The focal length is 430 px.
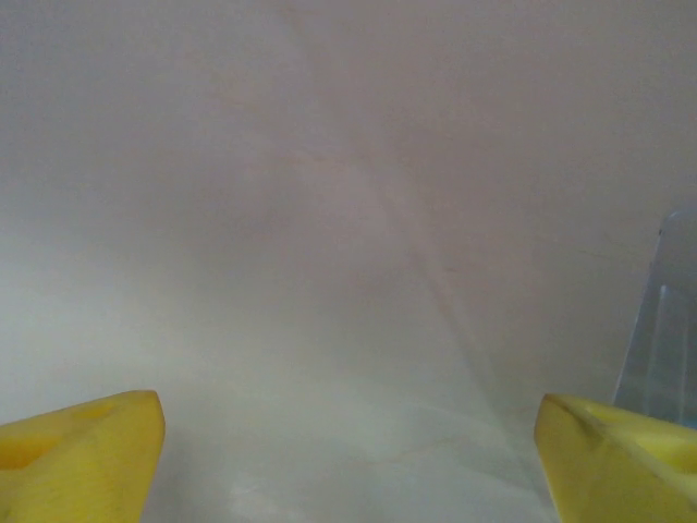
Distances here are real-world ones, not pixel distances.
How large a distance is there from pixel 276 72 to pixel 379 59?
0.107 feet

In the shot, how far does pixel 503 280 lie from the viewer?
0.410 ft

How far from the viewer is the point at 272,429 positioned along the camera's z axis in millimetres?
125

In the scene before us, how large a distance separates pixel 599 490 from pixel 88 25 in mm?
185

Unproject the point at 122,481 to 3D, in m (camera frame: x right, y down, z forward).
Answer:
(-0.042, 0.041, 0.079)

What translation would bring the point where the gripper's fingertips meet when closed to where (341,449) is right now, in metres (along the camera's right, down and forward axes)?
(-0.003, 0.021, 0.029)

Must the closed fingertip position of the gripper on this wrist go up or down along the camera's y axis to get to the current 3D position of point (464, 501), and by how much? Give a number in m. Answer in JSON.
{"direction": "down", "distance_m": 0.035}

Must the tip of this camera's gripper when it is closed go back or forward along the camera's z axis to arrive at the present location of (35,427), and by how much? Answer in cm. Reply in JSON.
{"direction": "back", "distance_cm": 2.0}

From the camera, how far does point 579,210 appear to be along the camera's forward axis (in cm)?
12.5

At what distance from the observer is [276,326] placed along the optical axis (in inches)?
5.01

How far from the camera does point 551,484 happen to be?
90mm

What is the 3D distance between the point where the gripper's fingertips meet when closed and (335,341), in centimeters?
3.4

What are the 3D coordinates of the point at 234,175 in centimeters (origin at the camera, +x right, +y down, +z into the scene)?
(-3.4, -2.6, 13.2)

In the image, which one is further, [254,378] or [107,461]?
[254,378]

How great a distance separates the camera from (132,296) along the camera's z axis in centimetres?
13.0

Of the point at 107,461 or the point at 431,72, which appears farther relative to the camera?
the point at 431,72

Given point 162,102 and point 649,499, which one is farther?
point 162,102

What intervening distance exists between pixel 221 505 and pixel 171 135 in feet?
0.369

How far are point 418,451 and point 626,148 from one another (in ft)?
0.355

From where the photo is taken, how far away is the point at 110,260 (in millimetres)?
132

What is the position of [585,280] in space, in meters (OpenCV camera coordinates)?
(0.070, 0.006, 0.124)

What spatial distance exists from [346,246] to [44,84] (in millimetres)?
112

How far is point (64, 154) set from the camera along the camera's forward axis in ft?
0.444

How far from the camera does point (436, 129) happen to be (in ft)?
0.425

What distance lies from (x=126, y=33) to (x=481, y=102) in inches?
4.55
